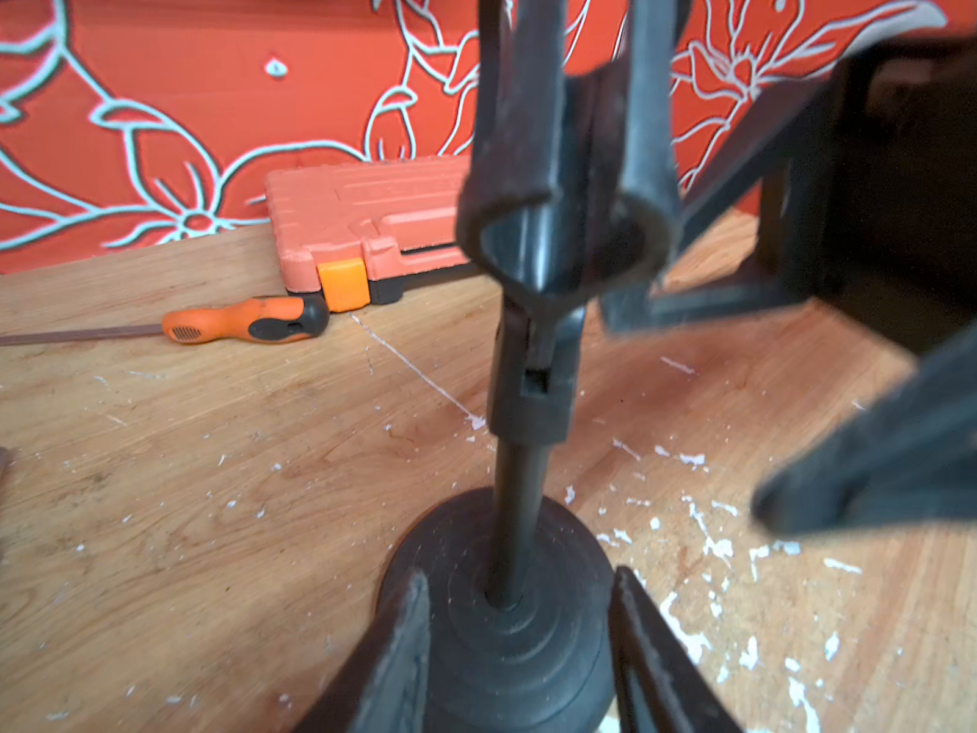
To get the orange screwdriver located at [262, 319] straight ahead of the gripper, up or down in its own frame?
It's down.
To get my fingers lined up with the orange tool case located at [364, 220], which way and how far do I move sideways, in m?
Maybe 0.132 metres to the left.
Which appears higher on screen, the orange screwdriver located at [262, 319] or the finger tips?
In the photo, the orange screwdriver located at [262, 319] appears higher than the finger tips.
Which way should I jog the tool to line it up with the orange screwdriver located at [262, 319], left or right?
Left, judging by the image.
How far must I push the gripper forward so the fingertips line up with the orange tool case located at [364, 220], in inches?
Around 12.1 inches forward.
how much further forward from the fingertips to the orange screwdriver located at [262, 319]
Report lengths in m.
0.215 metres or so.
